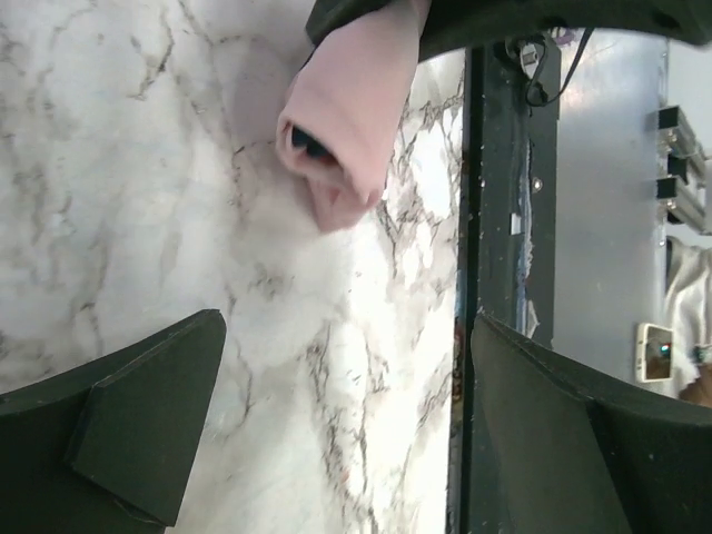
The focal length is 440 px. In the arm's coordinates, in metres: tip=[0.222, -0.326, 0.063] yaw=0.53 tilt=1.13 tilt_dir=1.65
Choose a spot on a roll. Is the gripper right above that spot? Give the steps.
Roll: at (345, 122)
Going straight down, the gripper lands at: (270, 323)
Gap right in the image ≈ -0.016 m (as if seen from straight overhead; perspective puts the point's pixel right of the landing spot)
Gap up in the image ≈ 0.060 m
Image right, in the arm's axes = (cos(yaw), sin(yaw)) = (cos(0.53), sin(0.53)) = (0.863, 0.506)
Image up, in the arm's axes = (-sin(yaw), cos(yaw)) = (-0.506, 0.863)
Move = gap right × image right + gap up × image up = -0.016 × (0.863, 0.506) + 0.060 × (-0.506, 0.863) = (-0.044, 0.044) m
Goal = tip + move = (0.222, -0.326) + (-0.044, 0.044) = (0.178, -0.282) m
Distance to move = √((-0.044)² + 0.044²) = 0.062 m
Lined up (within 0.02 m)? 0.062 ≥ 0.02, so no
